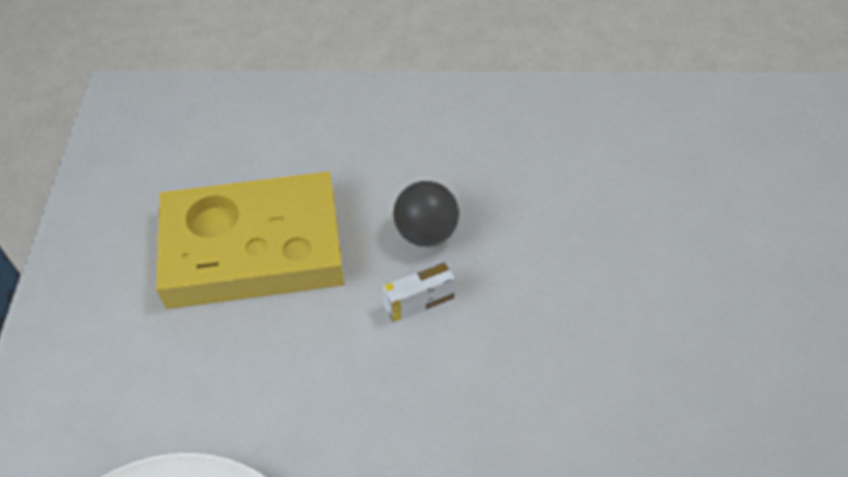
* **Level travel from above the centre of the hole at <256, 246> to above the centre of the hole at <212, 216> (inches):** 2.4 inches
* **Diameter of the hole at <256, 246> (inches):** 0.8 inches
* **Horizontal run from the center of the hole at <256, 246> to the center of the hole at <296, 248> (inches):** 1.6 inches
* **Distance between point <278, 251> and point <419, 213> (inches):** 5.5 inches
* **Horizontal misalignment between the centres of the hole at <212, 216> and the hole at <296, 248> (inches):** 3.8 inches
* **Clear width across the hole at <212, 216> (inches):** 2.1 inches
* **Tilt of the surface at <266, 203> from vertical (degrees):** 90 deg
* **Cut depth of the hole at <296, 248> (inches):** 0.2 inches
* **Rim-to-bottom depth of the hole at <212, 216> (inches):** 0.8 inches
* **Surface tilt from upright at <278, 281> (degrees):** 2 deg
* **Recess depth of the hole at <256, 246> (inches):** 0.2 inches
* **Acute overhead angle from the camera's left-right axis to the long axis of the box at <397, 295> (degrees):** 25 deg
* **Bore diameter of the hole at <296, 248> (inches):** 1.1 inches
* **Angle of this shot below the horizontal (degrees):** 54 deg
